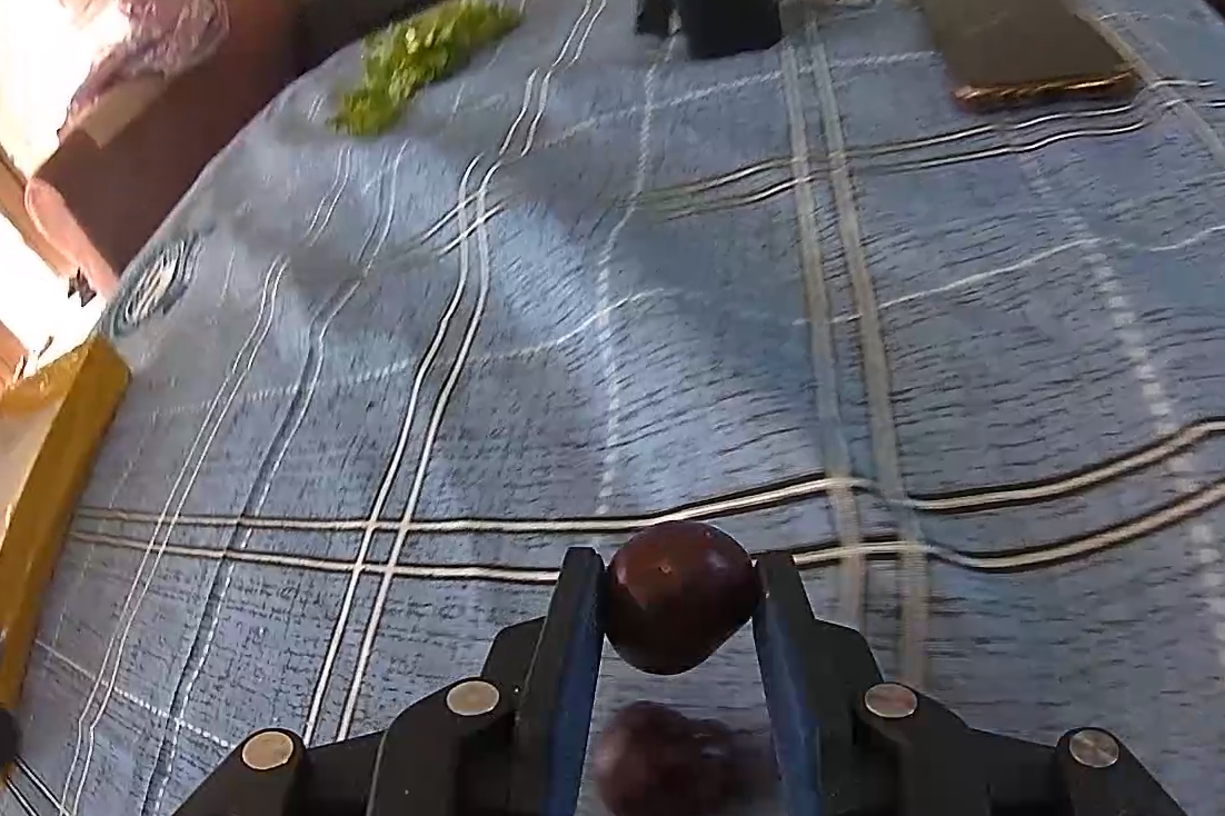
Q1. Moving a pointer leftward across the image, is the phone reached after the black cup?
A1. No

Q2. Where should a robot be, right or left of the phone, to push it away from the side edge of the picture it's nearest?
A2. Right

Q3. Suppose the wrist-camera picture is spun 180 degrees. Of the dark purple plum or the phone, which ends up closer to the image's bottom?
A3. The phone

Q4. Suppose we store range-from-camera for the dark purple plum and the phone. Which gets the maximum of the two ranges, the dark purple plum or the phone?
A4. The phone

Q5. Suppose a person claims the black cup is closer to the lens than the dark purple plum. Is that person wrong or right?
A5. Wrong

